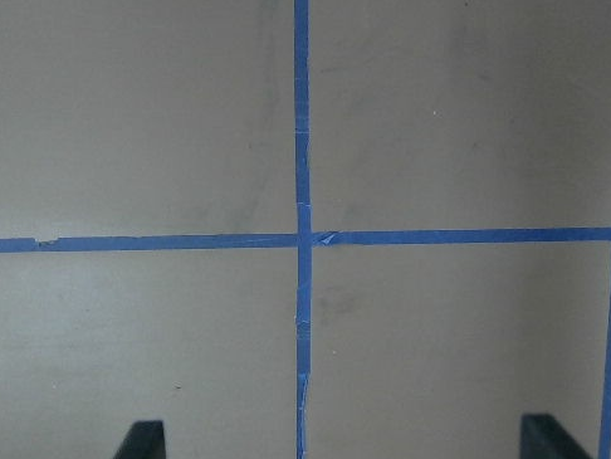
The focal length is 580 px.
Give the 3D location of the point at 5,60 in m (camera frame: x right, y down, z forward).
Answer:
(-0.202, -0.113, 0.386)

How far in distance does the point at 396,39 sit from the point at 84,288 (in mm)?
281

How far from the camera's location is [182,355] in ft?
1.401

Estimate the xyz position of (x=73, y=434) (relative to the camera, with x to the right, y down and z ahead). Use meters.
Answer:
(-0.171, 0.151, 0.429)

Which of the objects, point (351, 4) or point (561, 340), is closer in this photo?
point (351, 4)

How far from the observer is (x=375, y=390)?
1.454 ft

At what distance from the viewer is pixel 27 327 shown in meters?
0.415

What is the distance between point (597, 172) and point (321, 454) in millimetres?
294

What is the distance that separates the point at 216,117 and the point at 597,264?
0.302 metres

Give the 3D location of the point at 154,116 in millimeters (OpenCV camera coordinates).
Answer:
(-104, -78, 400)

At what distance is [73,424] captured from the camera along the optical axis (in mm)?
428

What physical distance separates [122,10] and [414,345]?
1.033 ft

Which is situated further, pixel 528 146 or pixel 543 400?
pixel 543 400

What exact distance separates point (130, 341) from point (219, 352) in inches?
2.56

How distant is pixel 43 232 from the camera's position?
1.330 ft

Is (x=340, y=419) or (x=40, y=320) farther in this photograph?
(x=340, y=419)

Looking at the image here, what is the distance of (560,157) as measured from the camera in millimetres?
427

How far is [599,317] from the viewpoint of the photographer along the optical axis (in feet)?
1.470

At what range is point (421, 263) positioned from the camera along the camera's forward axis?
0.431 metres

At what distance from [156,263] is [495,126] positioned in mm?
262

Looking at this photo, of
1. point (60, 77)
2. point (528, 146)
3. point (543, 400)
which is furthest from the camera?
point (543, 400)

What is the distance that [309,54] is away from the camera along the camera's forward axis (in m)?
0.402

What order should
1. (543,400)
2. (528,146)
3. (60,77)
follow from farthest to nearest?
(543,400) > (528,146) > (60,77)
